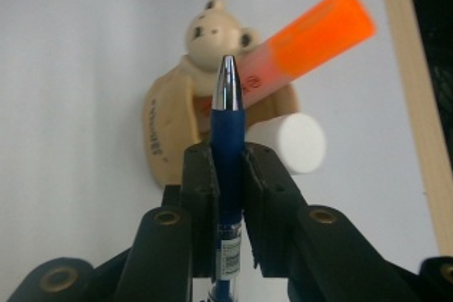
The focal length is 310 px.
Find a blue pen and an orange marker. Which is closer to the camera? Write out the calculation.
Blue pen: at (227, 108), depth ≈ 9.3 cm
Orange marker: at (334, 25), depth ≈ 13.1 cm
Depths: 9.3 < 13.1
Closer: blue pen
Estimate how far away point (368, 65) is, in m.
0.33
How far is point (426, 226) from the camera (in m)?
0.31
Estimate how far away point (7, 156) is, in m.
0.17
